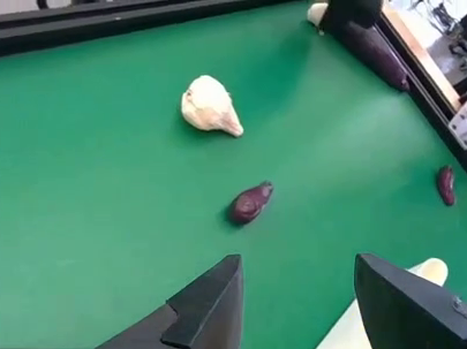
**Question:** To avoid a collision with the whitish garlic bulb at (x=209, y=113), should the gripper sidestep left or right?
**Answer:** Right

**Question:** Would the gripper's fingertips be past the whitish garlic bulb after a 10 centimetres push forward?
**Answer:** No

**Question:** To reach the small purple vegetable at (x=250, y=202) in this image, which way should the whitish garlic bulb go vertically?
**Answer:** Down

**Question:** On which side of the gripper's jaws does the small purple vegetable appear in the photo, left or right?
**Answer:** Left

